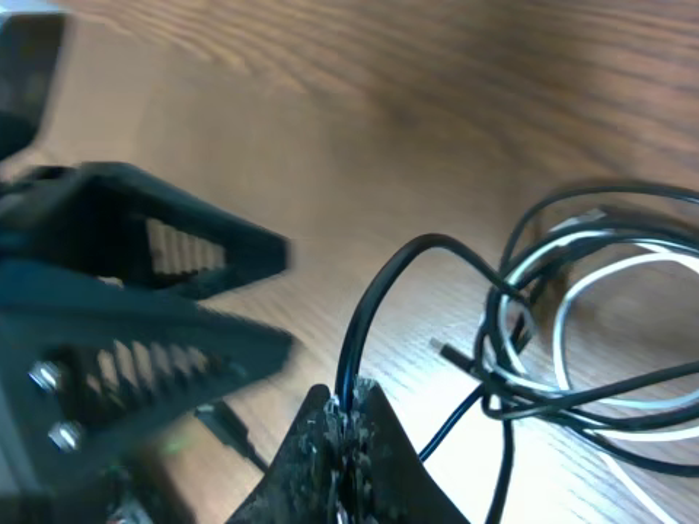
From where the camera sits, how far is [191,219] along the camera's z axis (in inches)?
6.86

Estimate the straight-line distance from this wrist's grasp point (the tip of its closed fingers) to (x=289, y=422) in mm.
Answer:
281

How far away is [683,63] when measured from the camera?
23.6 cm

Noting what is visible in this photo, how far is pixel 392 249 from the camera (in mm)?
320

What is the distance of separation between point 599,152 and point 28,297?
26.3 cm

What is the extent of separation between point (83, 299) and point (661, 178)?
0.258m

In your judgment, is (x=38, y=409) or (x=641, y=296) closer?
(x=38, y=409)

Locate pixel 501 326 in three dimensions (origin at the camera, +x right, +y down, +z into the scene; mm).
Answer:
(84, 36, 263)

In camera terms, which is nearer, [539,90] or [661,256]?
[661,256]

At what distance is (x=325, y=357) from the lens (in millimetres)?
343

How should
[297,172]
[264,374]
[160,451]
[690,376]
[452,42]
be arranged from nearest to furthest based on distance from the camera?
1. [264,374]
2. [690,376]
3. [452,42]
4. [297,172]
5. [160,451]

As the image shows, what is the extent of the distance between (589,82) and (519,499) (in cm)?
23.2

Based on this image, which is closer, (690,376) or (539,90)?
(690,376)

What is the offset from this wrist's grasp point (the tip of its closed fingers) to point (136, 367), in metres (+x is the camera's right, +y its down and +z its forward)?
(-0.050, -0.008, 0.022)

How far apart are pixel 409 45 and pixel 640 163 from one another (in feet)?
0.544

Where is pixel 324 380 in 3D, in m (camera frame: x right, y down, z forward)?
(-0.019, 0.086, 0.342)

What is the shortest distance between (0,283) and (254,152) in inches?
12.08

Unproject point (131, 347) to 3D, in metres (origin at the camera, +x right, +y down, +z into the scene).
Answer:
(-0.054, 0.021, 0.115)

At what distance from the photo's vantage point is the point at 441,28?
312 millimetres

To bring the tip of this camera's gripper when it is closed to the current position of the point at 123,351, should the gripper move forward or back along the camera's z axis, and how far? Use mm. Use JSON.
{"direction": "forward", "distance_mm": 20}

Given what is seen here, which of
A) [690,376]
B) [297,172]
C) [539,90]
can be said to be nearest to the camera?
[690,376]

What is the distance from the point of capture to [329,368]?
13.41 inches

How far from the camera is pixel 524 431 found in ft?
0.867

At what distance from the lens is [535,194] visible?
27.1 centimetres

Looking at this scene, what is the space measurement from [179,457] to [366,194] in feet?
0.970

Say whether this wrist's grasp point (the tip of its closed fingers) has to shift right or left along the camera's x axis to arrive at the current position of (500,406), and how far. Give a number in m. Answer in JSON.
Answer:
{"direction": "right", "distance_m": 0.087}

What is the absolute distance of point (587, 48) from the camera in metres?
0.261
